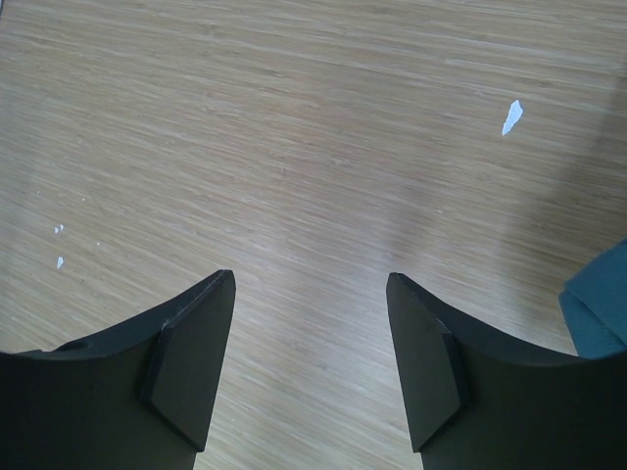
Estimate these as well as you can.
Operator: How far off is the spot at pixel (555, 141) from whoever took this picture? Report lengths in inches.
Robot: 11.8 inches.
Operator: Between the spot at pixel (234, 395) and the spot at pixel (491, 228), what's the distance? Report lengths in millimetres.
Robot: 303 millimetres.
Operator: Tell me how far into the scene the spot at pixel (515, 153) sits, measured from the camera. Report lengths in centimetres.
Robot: 31.0 centimetres.
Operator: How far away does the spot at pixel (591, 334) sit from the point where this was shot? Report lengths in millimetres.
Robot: 188 millimetres.
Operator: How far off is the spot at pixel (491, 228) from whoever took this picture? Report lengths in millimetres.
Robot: 318 millimetres.
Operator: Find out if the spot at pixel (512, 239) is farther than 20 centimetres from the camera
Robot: Yes.
